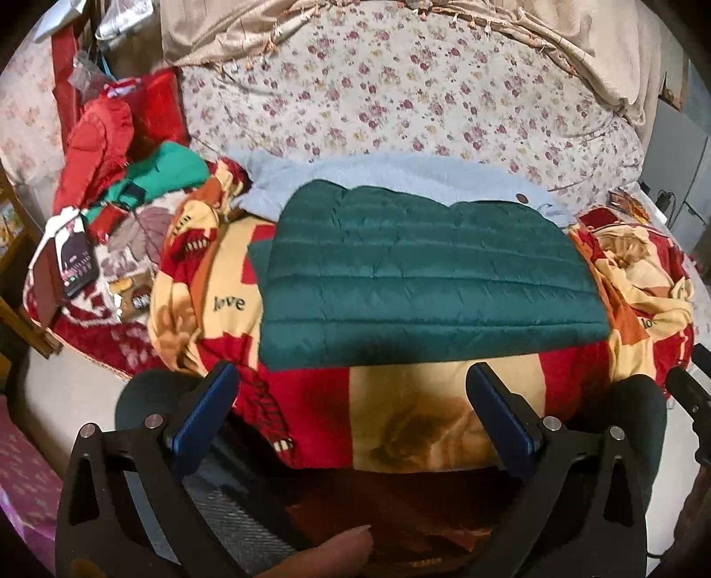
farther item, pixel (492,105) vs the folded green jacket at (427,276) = pixel (492,105)
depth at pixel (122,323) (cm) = 30
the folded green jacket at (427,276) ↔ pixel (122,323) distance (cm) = 42
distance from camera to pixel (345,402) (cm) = 28
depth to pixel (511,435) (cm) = 7
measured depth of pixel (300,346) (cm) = 26
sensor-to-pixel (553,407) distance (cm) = 26
